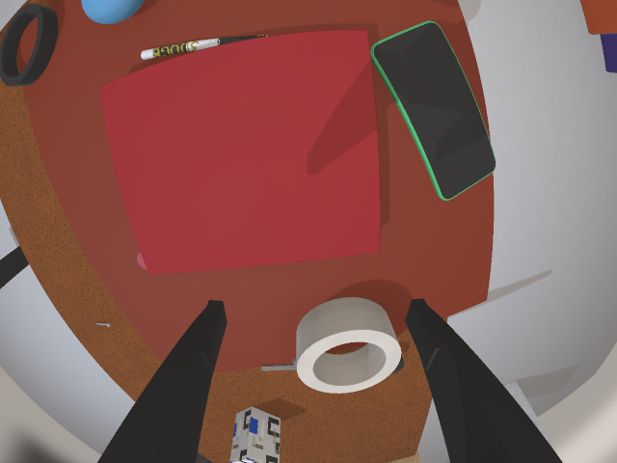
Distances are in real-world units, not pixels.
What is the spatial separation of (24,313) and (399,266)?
232.1 centimetres

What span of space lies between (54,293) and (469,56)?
0.573 metres

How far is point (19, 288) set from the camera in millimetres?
990

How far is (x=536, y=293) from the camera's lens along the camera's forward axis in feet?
3.800

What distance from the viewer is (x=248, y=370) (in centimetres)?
31.7

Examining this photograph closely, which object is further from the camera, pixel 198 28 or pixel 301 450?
pixel 301 450

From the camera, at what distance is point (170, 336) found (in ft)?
0.943

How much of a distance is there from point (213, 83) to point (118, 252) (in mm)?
203

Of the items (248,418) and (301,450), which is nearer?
(248,418)

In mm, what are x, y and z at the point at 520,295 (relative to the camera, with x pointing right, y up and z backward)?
(1175, -352, -1145)

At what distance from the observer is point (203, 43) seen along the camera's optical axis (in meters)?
0.159

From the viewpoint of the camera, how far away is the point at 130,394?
0.359 meters

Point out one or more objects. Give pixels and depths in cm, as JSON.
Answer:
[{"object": "phone", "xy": [436, 106], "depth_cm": 18.8}, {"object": "hex key", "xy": [281, 367], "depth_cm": 30.8}, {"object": "pen", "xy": [191, 46], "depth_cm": 15.9}, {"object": "box", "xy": [250, 152], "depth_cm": 17.5}]

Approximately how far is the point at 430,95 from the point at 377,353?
26.3cm

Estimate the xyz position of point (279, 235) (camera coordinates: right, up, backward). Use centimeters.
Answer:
(-2.2, -0.3, -20.2)

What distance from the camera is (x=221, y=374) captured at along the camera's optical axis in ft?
1.052

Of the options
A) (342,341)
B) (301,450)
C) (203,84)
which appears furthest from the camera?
(301,450)

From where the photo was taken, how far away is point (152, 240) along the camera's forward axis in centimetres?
19.8
